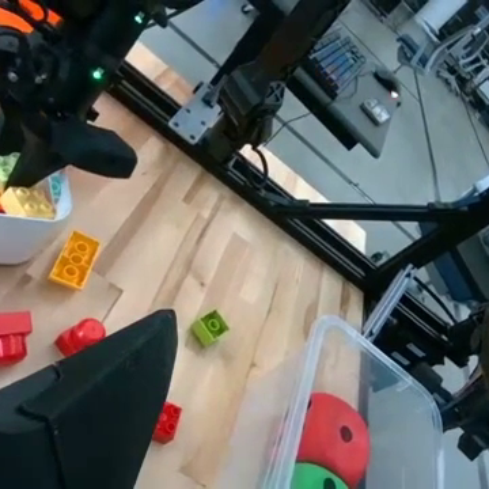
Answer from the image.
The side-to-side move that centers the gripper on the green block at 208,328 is 10.1 centimeters to the left.
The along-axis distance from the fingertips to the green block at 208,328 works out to 34.7 centimeters.
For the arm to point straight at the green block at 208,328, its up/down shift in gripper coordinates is 20.3 centimeters down.
